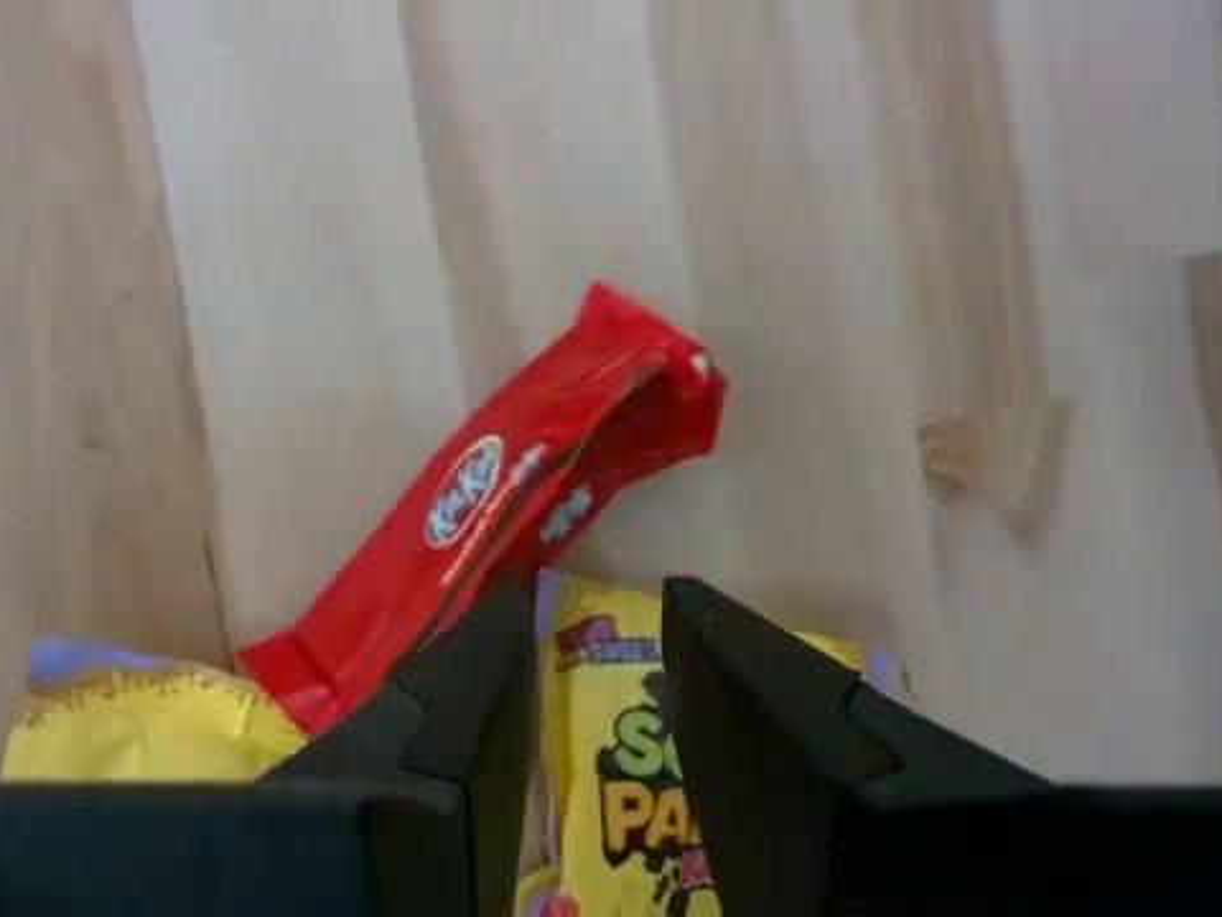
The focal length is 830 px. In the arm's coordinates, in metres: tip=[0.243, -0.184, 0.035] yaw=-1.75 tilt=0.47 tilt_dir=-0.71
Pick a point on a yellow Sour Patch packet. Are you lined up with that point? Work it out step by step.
Yellow Sour Patch packet: at (602, 762)
Going straight down, the gripper lands at: (545, 590)
Offset right in the picture ≈ 0.009 m
Offset up in the picture ≈ -0.028 m
Picture right, in the arm's axes = (cos(yaw), sin(yaw)) = (cos(-1.75), sin(-1.75)) = (-0.178, -0.984)
Picture up, in the arm's axes = (-sin(yaw), cos(yaw)) = (0.984, -0.178)
Move = offset right * picture right + offset up * picture up = 0.009 * (-0.178, -0.984) + (-0.028) * (0.984, -0.178) = (-0.029, -0.004) m
Goal = tip + move = (0.243, -0.184) + (-0.029, -0.004) = (0.214, -0.188) m
Length of the move = sqrt((-0.029)^2 + (-0.004)^2) = 0.029 m
Lined up (within 0.02 m)? 0.029 >= 0.02, so no
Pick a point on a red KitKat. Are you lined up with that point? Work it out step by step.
Red KitKat: at (507, 497)
Going straight down, the gripper lands at: (545, 590)
Offset right in the picture ≈ -0.009 m
Offset up in the picture ≈ 0.015 m
Picture right, in the arm's axes = (cos(yaw), sin(yaw)) = (cos(-1.75), sin(-1.75)) = (-0.178, -0.984)
Picture up, in the arm's axes = (-sin(yaw), cos(yaw)) = (0.984, -0.178)
Move = offset right * picture right + offset up * picture up = -0.009 * (-0.178, -0.984) + 0.015 * (0.984, -0.178) = (0.016, 0.006) m
Goal = tip + move = (0.243, -0.184) + (0.016, 0.006) = (0.259, -0.178) m
Length of the move = sqrt(0.016^2 + 0.006^2) = 0.017 m
Lined up (within 0.02 m)? 0.017 < 0.02, so yes
